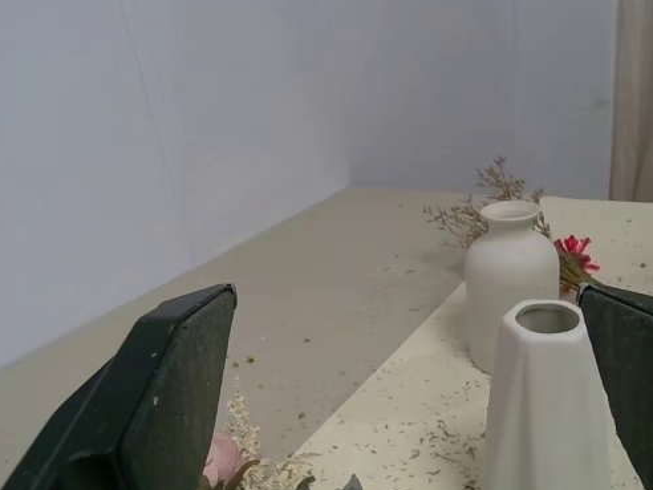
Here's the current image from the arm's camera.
1. Is point column 319, row 59 nearer to the camera than point column 487, row 488, or the other way round?
Point column 487, row 488.
2. How far do you reckon point column 474, row 43 is from point column 90, row 395? (in centimeters)
100 centimetres.
3. Say which is more distant from the camera: point column 90, row 395 or point column 474, row 43.
Point column 474, row 43.
4. Which is closest to the camera between point column 47, row 149 and point column 360, row 371?
Point column 360, row 371.
5. the camera and point column 15, row 141 less than 80 centimetres apart?
Yes.
